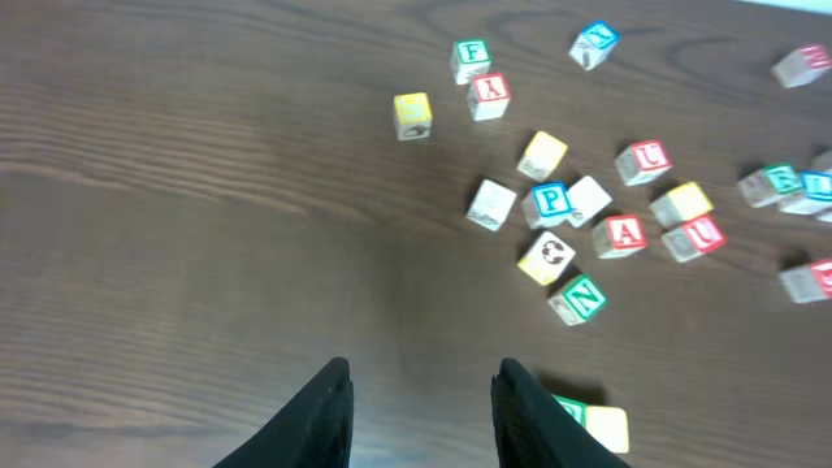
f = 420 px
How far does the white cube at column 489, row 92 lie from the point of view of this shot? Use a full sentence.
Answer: The white cube at column 489, row 92 lies at roughly 396 mm from the camera.
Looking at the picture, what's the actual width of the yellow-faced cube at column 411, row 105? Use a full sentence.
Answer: In reality, the yellow-faced cube at column 411, row 105 is 33 mm wide.
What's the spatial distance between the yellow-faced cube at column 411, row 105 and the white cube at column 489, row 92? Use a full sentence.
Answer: The yellow-faced cube at column 411, row 105 and the white cube at column 489, row 92 are 76 mm apart.
